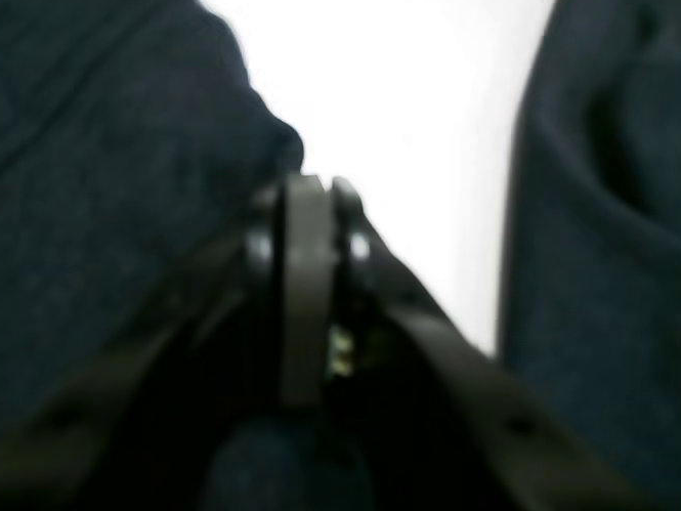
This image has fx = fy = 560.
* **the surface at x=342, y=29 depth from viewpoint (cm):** 14.2
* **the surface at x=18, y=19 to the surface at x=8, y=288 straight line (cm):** 6.6
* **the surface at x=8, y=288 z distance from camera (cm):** 12.1
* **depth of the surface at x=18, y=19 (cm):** 12.9
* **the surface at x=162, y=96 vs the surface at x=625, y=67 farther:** surface at x=625, y=67
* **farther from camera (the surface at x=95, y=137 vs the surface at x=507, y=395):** surface at x=95, y=137
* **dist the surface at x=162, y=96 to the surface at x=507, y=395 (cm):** 10.5
